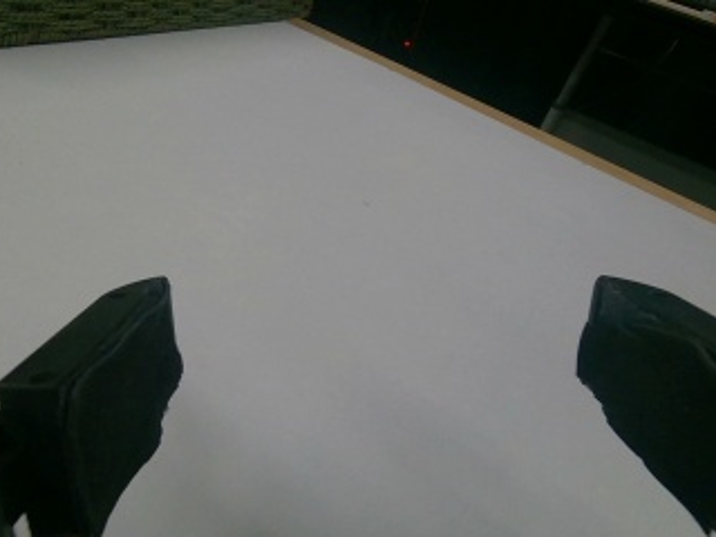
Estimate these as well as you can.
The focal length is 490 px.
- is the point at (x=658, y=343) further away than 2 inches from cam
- yes
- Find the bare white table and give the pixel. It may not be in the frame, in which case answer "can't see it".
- (x=332, y=224)
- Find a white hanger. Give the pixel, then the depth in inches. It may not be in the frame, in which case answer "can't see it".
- can't see it
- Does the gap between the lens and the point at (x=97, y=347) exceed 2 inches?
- yes
